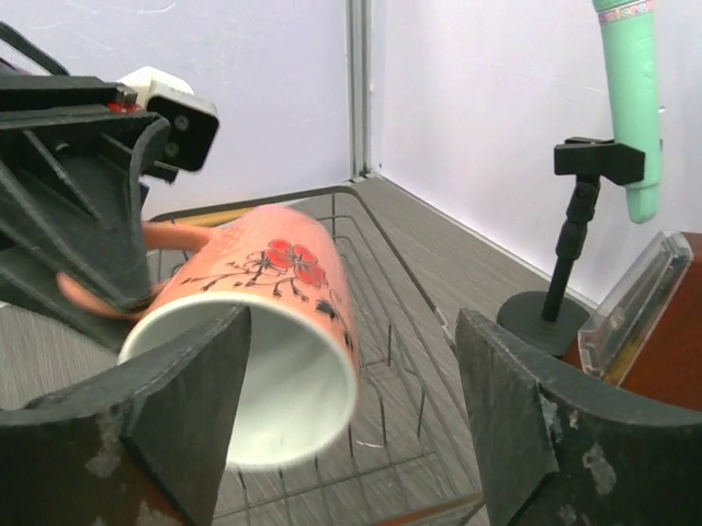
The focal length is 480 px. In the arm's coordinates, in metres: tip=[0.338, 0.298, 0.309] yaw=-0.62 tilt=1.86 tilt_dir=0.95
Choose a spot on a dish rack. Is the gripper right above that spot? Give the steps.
Dish rack: at (393, 477)
Going straight down, the gripper lands at: (349, 341)
Gap right in the picture ≈ 0.032 m
Gap up in the picture ≈ 0.121 m (as if seen from straight overhead; perspective puts the point's pixel below the landing spot)
Picture right, in the arm's axes = (cos(yaw), sin(yaw)) = (cos(-0.62), sin(-0.62)) = (0.814, -0.581)
Picture up, in the arm's axes = (-sin(yaw), cos(yaw)) = (0.581, 0.814)
Move = gap right × picture right + gap up × picture up = 0.032 × (0.814, -0.581) + 0.121 × (0.581, 0.814) = (0.096, 0.080) m
New position = tip + move = (0.338, 0.298) + (0.096, 0.080) = (0.434, 0.378) m
Distance to move = √(0.096² + 0.080²) = 0.125 m
Lined up (within 0.02 m)? 0.125 ≥ 0.02, so no
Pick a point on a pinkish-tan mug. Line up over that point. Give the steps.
Pinkish-tan mug: at (264, 263)
Going straight down, the gripper lands at: (349, 341)
Gap right in the picture ≈ -0.029 m
Gap up in the picture ≈ 0.020 m
Picture right, in the arm's axes = (cos(yaw), sin(yaw)) = (cos(-0.62), sin(-0.62)) = (0.814, -0.581)
Picture up, in the arm's axes = (-sin(yaw), cos(yaw)) = (0.581, 0.814)
Move = gap right × picture right + gap up × picture up = -0.029 × (0.814, -0.581) + 0.020 × (0.581, 0.814) = (-0.012, 0.033) m
New position = tip + move = (0.338, 0.298) + (-0.012, 0.033) = (0.326, 0.331) m
Distance to move = √((-0.012)² + 0.033²) = 0.035 m
Lined up to begin with (within 0.02 m)? 0.035 ≥ 0.02, so no
